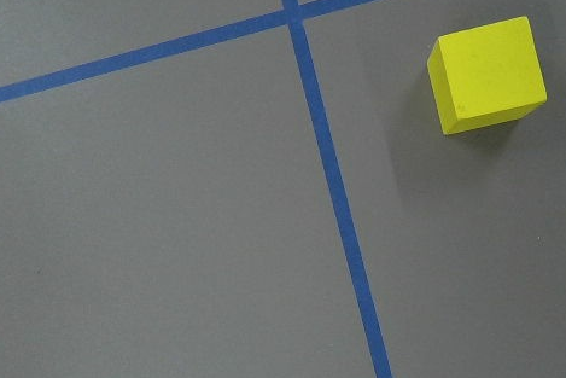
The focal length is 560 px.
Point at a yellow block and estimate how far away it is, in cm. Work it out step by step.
Location: (484, 67)
Endpoints: (432, 89), (539, 63)
Size in the image = √((539 - 432)² + (89 - 63)²) = 110 px
True size ≈ 6.2 cm
Distance = focal length · true size / size in the image = 560 · 6.2 / 110 = 31.6 cm
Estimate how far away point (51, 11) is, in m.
0.379
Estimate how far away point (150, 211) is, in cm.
37.4
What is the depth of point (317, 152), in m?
0.367
